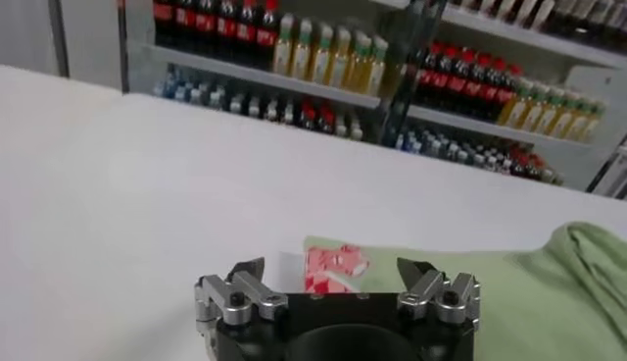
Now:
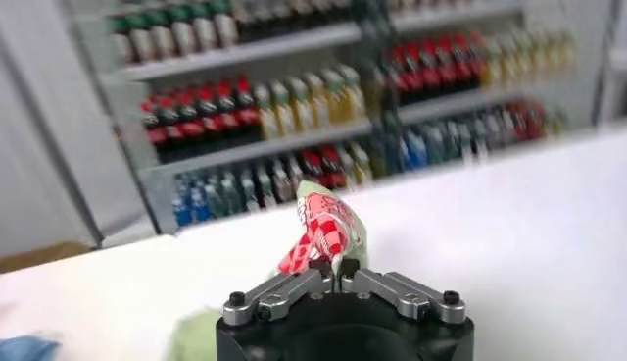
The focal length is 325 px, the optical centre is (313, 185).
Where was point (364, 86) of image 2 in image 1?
[389, 66]
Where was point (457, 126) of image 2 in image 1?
[457, 146]
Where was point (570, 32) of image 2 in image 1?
[602, 106]
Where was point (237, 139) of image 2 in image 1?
[243, 56]
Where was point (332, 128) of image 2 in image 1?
[341, 90]
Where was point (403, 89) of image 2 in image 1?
[423, 85]
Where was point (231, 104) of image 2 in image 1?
[250, 17]
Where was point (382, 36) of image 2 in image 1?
[429, 19]
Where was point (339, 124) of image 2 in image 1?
[349, 90]
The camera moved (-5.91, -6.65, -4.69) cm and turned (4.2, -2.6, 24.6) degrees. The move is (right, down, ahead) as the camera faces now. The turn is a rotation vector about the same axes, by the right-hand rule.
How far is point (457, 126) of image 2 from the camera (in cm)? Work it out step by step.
Match in image 1: (457, 146)
Lens distortion: small
With the camera's turn undone = (457, 146) rotated by (-4.2, 2.6, -24.6) degrees = (448, 109)
Parallax in y = 109 - 126 = -17 px
Pixels from centre = 109 - 185 = -76 px
Depth = (focal length * move down - pixels from centre * move ahead) / parallax = (325 * (-6.65) - (-76) * (-4.69)) / (-17) = (-2161.25 - 356.44) / (-17) = -2517.69 / (-17) = 148.1 cm
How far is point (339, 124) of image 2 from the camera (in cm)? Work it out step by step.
Match in image 1: (349, 90)
Lens distortion: small
With the camera's turn undone = (349, 90) rotated by (-4.2, 2.6, -24.6) degrees = (325, 105)
Parallax in y = 105 - 124 = -19 px
Pixels from centre = 105 - 185 = -80 px
Depth = (focal length * move down - pixels from centre * move ahead) / parallax = (325 * (-6.65) - (-80) * (-4.69)) / (-19) = (-2161.25 - 375.2) / (-19) = -2536.45 / (-19) = 133.5 cm
